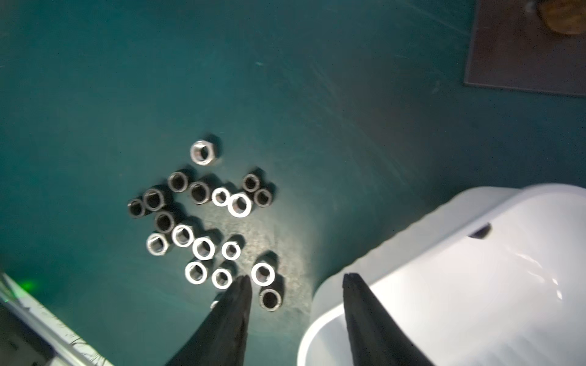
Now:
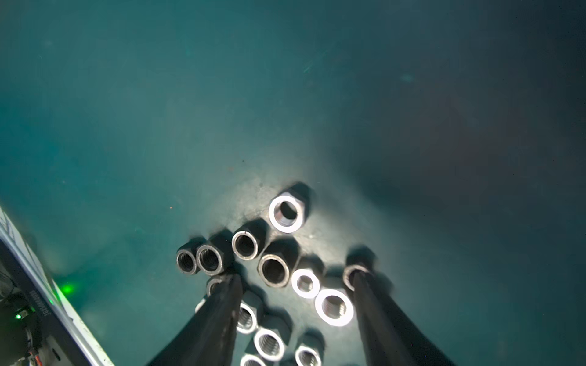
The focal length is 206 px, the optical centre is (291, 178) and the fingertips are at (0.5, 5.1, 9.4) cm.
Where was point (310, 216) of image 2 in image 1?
[220, 155]
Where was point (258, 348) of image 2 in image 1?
[196, 253]
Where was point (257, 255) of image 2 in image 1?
[187, 187]
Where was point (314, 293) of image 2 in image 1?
[227, 201]
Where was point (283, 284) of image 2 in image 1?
[206, 200]
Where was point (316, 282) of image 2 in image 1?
[227, 194]
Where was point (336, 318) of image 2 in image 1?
[242, 212]
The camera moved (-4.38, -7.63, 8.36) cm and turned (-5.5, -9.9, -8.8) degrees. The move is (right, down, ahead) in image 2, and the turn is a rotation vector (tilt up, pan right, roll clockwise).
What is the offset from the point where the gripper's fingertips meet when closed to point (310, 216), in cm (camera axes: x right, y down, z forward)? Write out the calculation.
Match in image 1: (220, 155)
Lens distortion: small
Corrected for the turn = (220, 155) rotated by (5.5, 9.9, 8.8) degrees = (263, 128)
Disparity in y = 128 - 216 = -88 px
Pixels from centre = 128 - 178 = -50 px
Depth = (focal length × move down - pixels from centre × move ahead) / disparity = (206 × (-7.63) - (-50) × 8.36) / (-88) = (-1571.78 - (-418)) / (-88) = -1153.78 / (-88) = 13.1 cm
Right of the camera = (x - centre x) × depth / focal length = (310 - 291) × 13.1 / 206 = 1.2 cm
Down from the camera = (y - centre y) × depth / focal length = (216 - 178) × 13.1 / 206 = 2.4 cm
From the fingertips = (right, down, depth) - fingertips = (1.2, 2.4, 13.1) - (0.5, 5.1, 9.4) = (0.7, -2.7, 3.7) cm
Would the fingertips close on that exact spot? no
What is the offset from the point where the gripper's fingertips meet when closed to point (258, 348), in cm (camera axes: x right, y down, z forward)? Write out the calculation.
Match in image 1: (196, 253)
Lens distortion: small
Corrected for the turn = (196, 253) rotated by (5.5, 9.9, 8.8) degrees = (230, 216)
Disparity in y = 216 - 348 = -132 px
Pixels from centre = 216 - 178 = 38 px
Depth = (focal length × move down - pixels from centre × move ahead) / disparity = (206 × (-7.63) - 38 × 8.36) / (-132) = (-1571.78 - 317.68) / (-132) = -1889.46 / (-132) = 14.3 cm
Right of the camera ≈ -2.3 cm
Down from the camera ≈ 11.1 cm
From the fingertips = (right, down, depth) - fingertips = (-2.3, 11.1, 14.3) - (0.5, 5.1, 9.4) = (-2.8, 6.0, 4.9) cm
Would the fingertips close on that exact spot? no
